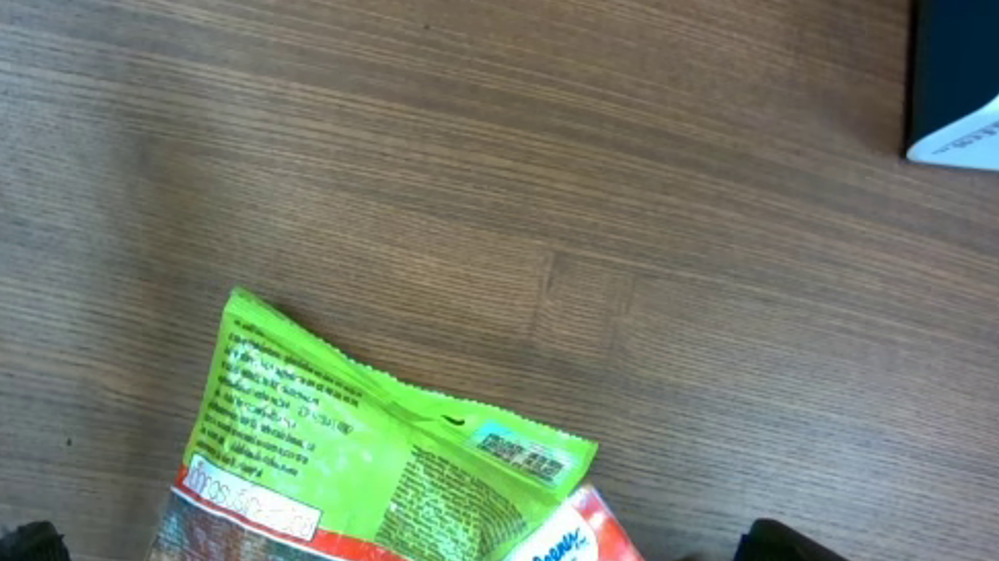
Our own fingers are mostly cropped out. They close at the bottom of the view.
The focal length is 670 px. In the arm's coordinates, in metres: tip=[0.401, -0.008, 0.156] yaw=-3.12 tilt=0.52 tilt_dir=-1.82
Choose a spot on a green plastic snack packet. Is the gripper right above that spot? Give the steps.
Green plastic snack packet: pixel (360, 488)
Spot straight below the gripper: (345, 438)
Offset right in the image ≈ 0.005 m
Offset up in the image ≈ -0.016 m
Image right, in the arm's axes = (cos(yaw), sin(yaw)) = (cos(-3.12), sin(-3.12)) = (-1.000, -0.022)
Image up, in the arm's axes = (-sin(yaw), cos(yaw)) = (0.022, -1.000)
Move = offset right × image right + offset up × image up = 0.005 × (-1.000, -0.022) + (-0.016) × (0.022, -1.000) = (-0.005, 0.016) m
Target = tip + move = (0.401, -0.008) + (-0.005, 0.016) = (0.396, 0.008) m
Distance to move = √((-0.005)² + 0.016²) = 0.017 m
Lined up (within 0.02 m)? 0.017 < 0.02, so yes
